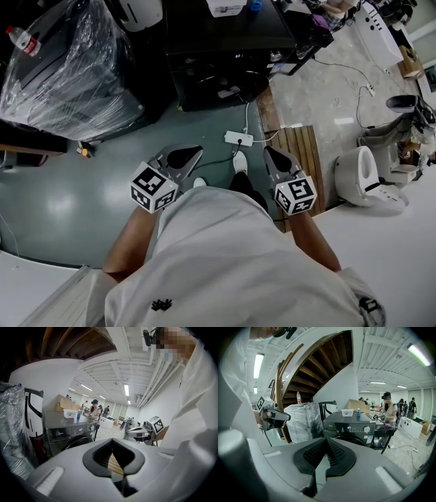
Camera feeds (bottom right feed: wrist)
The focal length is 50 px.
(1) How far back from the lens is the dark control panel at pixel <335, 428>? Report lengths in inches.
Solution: About 21.9 in.
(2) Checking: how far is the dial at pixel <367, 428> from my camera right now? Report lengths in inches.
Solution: About 16.3 in.
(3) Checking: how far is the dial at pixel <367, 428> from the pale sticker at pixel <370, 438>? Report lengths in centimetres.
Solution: About 14.6 cm.
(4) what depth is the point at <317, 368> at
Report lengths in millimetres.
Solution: About 1013 mm.
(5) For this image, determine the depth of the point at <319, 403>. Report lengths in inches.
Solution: About 60.3 in.
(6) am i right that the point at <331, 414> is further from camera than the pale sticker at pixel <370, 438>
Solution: Yes.
